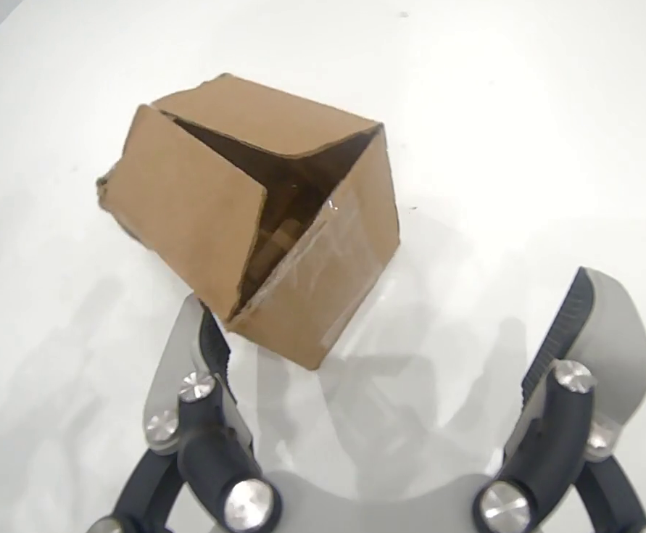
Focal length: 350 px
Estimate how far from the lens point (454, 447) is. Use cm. 13.6 cm.
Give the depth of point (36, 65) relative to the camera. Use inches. 15.3 in from the camera.
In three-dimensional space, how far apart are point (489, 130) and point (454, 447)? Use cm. 17.6 cm
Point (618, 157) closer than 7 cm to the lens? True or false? False.
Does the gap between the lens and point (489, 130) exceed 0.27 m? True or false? False.
